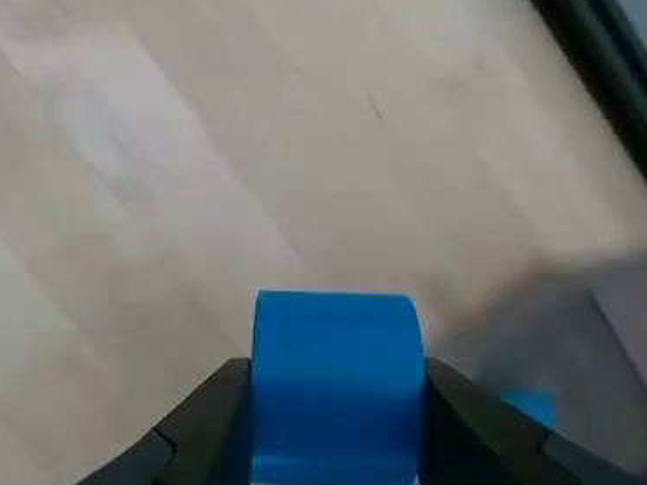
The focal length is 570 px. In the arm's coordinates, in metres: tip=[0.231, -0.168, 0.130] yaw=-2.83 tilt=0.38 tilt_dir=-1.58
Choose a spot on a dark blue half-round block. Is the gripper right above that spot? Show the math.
Dark blue half-round block: at (336, 377)
Where the gripper would land: (335, 381)
Offset right in the picture: about -0.003 m
Offset up in the picture: about 0.003 m
Picture right, in the arm's axes = (cos(yaw), sin(yaw)) = (cos(-2.83), sin(-2.83)) = (-0.952, -0.307)
Picture up, in the arm's axes = (-sin(yaw), cos(yaw)) = (0.307, -0.952)
Move = offset right * picture right + offset up * picture up = -0.003 * (-0.952, -0.307) + 0.003 * (0.307, -0.952) = (0.004, -0.002) m
New position = tip + move = (0.231, -0.168) + (0.004, -0.002) = (0.235, -0.170) m
Length of the move = sqrt(0.004^2 + (-0.002)^2) = 0.004 m
Lined up (within 0.02 m)? 0.004 < 0.02, so yes
